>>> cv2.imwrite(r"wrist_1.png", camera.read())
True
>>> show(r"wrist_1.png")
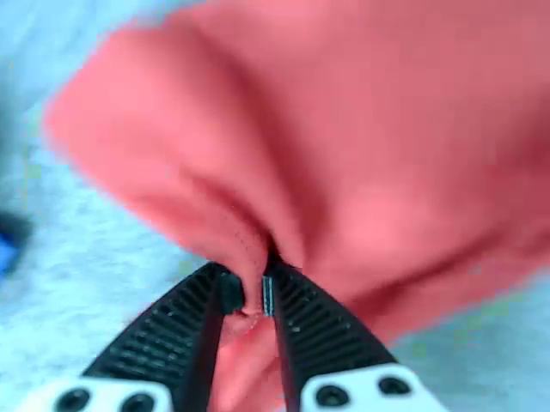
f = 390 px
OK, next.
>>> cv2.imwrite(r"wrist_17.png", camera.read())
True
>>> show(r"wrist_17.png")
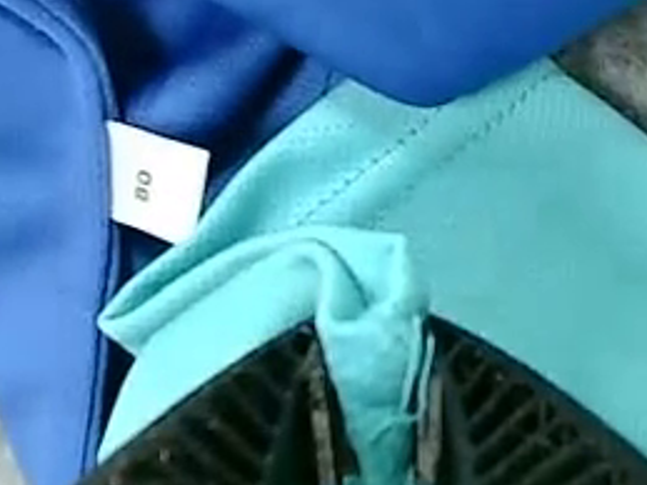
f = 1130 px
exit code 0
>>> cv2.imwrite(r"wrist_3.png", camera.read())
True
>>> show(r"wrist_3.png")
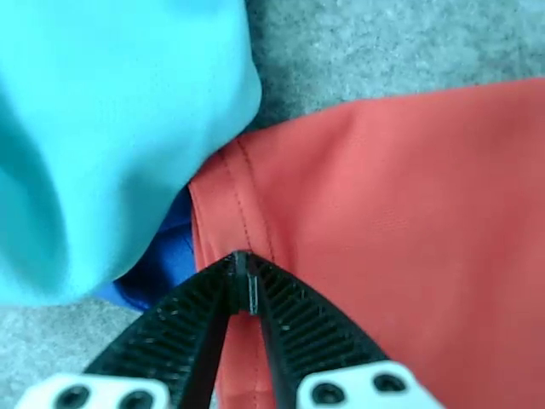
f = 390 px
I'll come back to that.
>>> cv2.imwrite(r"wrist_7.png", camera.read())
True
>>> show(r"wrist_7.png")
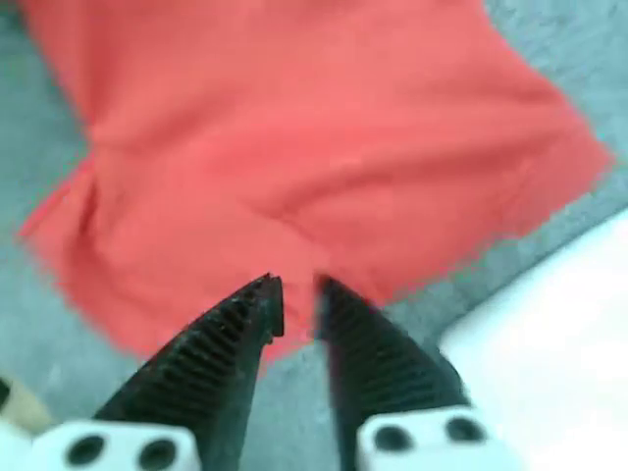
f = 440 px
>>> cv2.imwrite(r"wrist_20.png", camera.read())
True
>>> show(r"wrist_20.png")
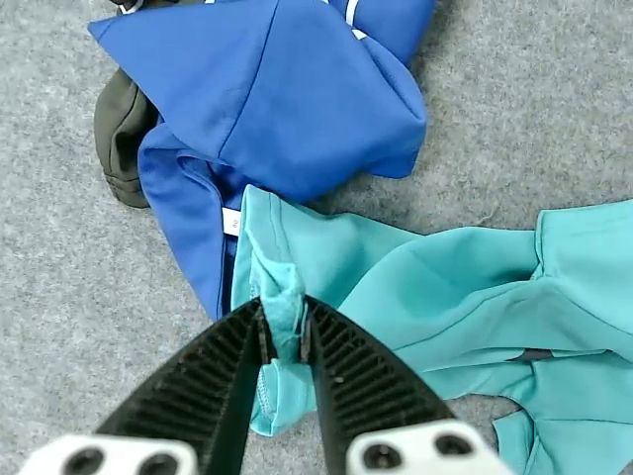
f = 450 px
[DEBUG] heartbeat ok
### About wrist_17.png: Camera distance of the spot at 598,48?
17.6 centimetres.

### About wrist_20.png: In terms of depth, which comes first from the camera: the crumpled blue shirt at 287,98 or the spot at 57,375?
The crumpled blue shirt at 287,98.

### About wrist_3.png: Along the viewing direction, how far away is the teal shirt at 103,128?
8.6 centimetres.

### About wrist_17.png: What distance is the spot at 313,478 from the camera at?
12.5 centimetres.

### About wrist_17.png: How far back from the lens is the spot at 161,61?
16.6 centimetres.

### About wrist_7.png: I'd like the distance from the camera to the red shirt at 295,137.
19.1 centimetres.

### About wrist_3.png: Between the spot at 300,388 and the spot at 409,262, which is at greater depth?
The spot at 409,262.

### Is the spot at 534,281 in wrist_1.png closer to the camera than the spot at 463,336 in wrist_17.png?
No.

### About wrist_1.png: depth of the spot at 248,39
13.0 centimetres.

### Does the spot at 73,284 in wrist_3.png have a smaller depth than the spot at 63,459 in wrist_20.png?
No.

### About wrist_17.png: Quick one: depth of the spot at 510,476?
10.2 centimetres.

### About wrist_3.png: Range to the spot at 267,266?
11.7 centimetres.

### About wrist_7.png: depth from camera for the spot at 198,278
19.9 centimetres.

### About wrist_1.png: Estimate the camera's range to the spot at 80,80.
13.3 centimetres.

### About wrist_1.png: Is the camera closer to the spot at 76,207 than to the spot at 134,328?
No.

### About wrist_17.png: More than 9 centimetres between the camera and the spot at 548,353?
Yes.

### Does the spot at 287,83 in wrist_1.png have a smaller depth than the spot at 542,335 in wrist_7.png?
Yes.

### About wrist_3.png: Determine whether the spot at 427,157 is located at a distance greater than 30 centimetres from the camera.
No.

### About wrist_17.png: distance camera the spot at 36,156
16.0 centimetres.

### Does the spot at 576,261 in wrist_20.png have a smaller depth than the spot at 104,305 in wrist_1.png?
No.

